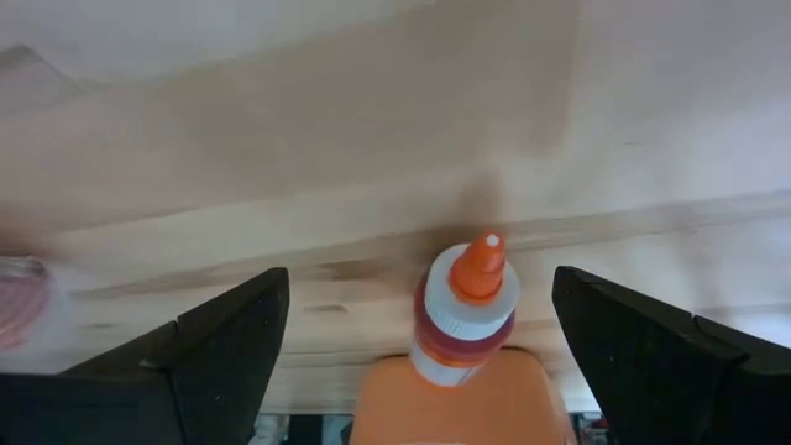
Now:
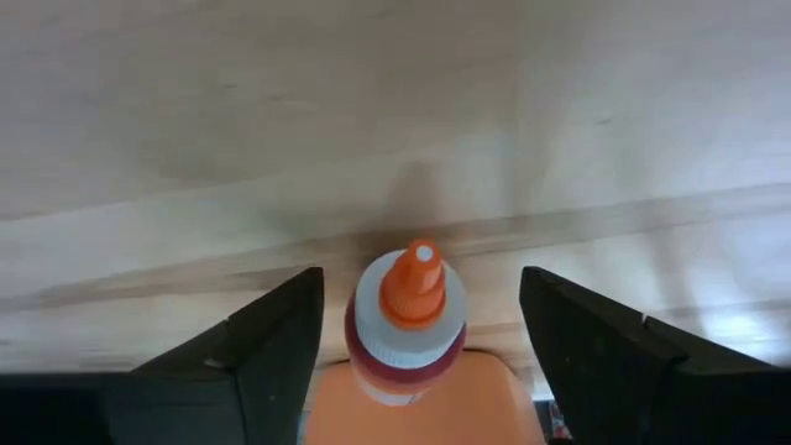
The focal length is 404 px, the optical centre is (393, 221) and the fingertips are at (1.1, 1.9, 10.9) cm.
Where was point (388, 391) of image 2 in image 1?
[451, 361]
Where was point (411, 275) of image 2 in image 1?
[479, 257]
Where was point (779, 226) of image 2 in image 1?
out of view
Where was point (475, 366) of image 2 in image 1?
[512, 362]
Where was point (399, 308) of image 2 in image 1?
[466, 285]
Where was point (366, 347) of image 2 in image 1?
[435, 322]
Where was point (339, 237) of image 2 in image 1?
[410, 233]
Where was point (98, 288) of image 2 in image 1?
[206, 275]
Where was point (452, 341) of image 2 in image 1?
[506, 319]
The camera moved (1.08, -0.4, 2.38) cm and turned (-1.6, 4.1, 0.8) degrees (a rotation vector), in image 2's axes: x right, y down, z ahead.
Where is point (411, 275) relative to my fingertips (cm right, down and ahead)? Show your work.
Match in image 1: (479, 257)
Lens distortion: small
With the camera's turn undone = (479, 257) rotated by (1.6, -4.1, -0.8) degrees = (449, 244)
Disparity in x = 449 - 411 = 38 px
Pixels from centre = 449 - 393 = 56 px
Depth = (focal length * move right - pixels from centre * move ahead) / disparity = (404 * 1.08 - 56 * 2.38) / 38 = (436.32 - 133.28) / 38 = 303.04 / 38 = 8.0 cm
Right of the camera = (x - centre x) * depth / focal length = (411 - 393) * 8.0 / 404 = 0.4 cm
Down from the camera = (y - centre y) * depth / focal length = (275 - 221) * 8.0 / 404 = 1.1 cm
From the fingertips = (right, down, depth) - fingertips = (0.4, 1.1, 8.0) - (1.1, 1.9, 10.9) = (-0.7, -0.8, -2.9) cm
Would closing now pinch that exact spot? maybe
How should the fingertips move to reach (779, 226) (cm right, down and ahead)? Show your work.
Match in image 1: out of view, so can't triangulate
Depth by eye: about 10.5 cm
Right of the camera: about 10.2 cm
Down from the camera: about 0.2 cm
From the fingertips = (right, down, depth) - fingertips = (10.2, 0.2, 10.5) - (1.1, 1.9, 10.9) = (9.1, -1.7, -0.4) cm
Would closing now pinch that exact spot? no
